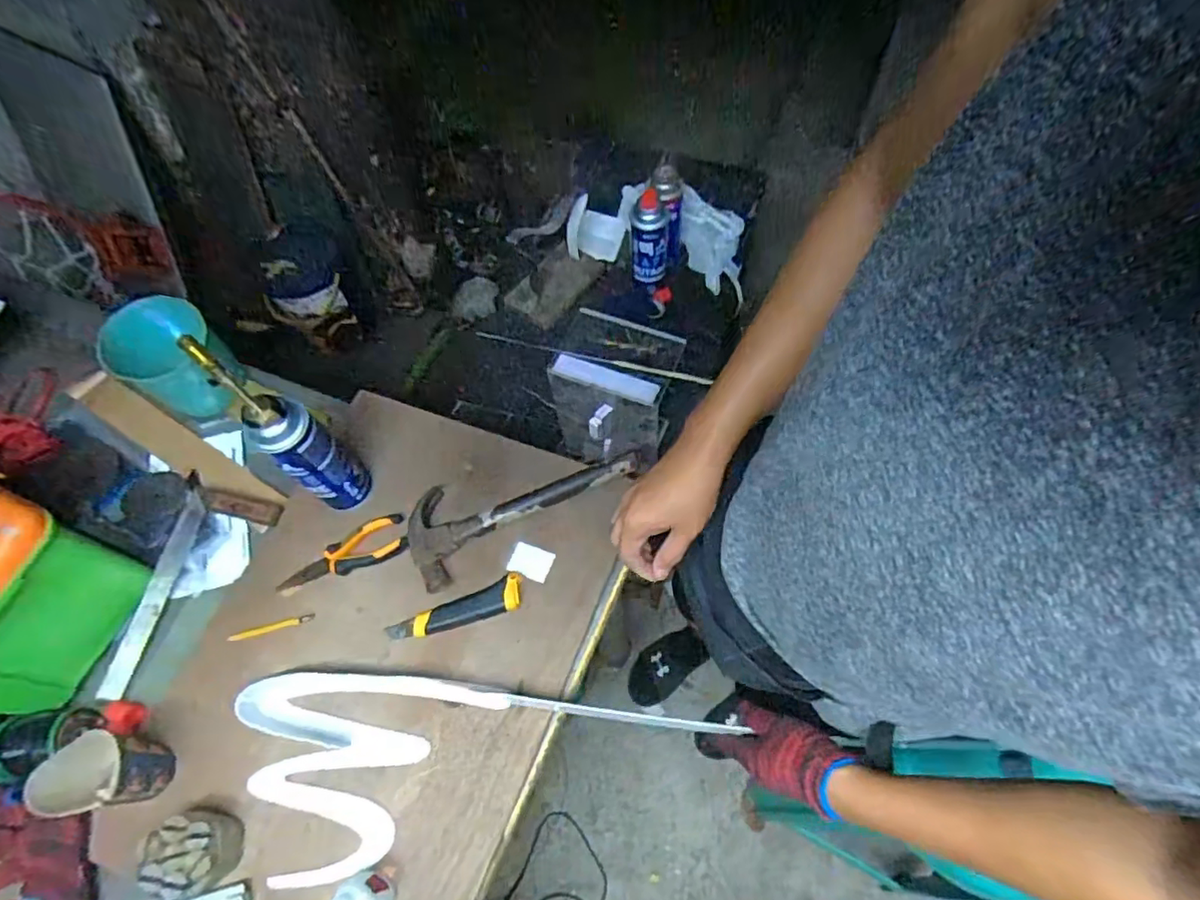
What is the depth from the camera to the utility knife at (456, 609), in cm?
70.0
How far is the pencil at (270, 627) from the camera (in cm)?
70.4
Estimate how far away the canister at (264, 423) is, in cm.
67.1
